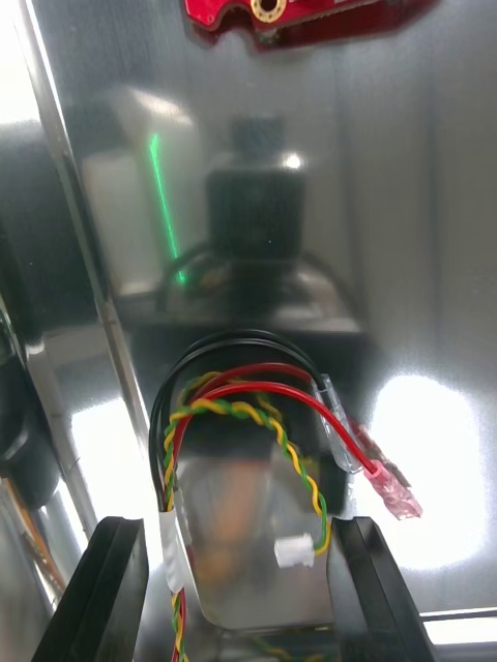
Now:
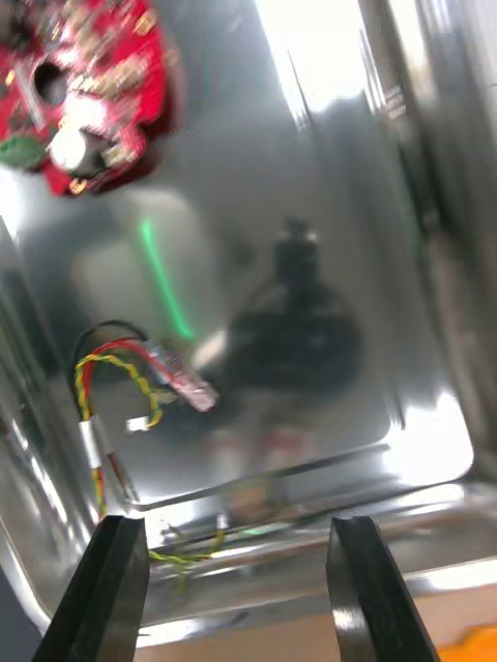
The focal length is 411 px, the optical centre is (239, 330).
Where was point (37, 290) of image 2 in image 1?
[102, 247]
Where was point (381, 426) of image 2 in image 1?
out of view
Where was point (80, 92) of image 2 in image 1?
out of view
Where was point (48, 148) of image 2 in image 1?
out of view
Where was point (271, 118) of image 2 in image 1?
out of view
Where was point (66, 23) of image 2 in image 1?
out of view
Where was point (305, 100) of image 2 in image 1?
out of view
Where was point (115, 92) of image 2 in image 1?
out of view
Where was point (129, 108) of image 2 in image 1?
out of view
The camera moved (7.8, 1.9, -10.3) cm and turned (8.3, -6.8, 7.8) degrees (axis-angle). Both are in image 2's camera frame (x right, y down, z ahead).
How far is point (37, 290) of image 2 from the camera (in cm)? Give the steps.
Match in image 1: (102, 247)
Lens distortion: small
With the camera's turn undone = (102, 247) rotated by (-8.3, 6.8, -7.8) degrees = (150, 324)
Shift in x = 150 - 37 = 113 px
Pixels from centre = 150 - 239 = -89 px
Depth = (focal length × move right - pixels from centre × move ahead) / shift = (411 × 7.8 - (-89) × (-10.3)) / 113 = (3205.8 - 916.7) / 113 = 2289.1 / 113 = 20.3 cm
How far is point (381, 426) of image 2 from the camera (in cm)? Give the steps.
Match in image 1: out of view, so can't triangulate
Estimated depth ≈ 19.1 cm
